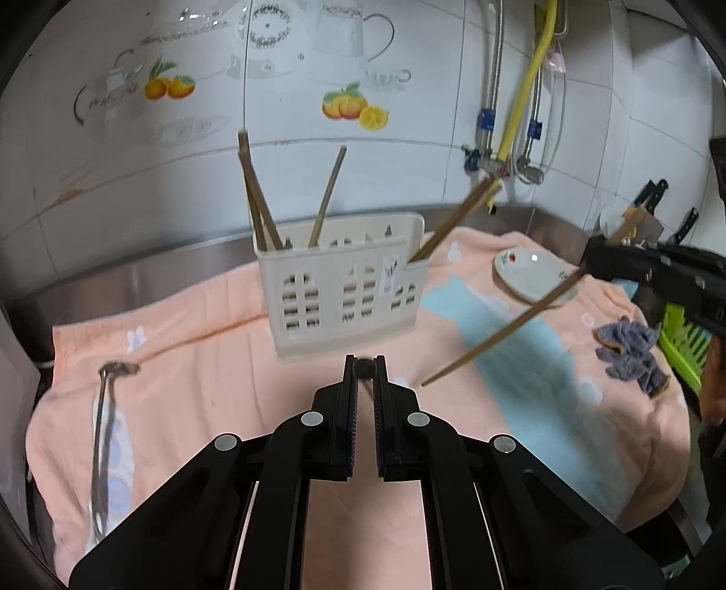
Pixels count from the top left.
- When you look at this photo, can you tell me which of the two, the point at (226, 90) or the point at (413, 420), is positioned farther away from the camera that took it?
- The point at (226, 90).
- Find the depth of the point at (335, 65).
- 0.267 m.
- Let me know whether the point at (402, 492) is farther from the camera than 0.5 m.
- No.
